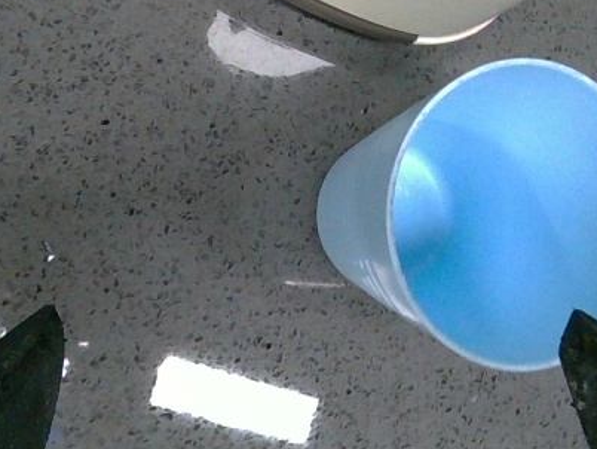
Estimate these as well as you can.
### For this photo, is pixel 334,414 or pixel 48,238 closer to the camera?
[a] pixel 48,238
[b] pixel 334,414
a

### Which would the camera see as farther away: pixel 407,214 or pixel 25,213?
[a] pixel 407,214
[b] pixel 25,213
a

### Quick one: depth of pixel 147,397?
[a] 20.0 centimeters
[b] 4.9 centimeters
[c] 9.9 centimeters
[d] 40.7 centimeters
a

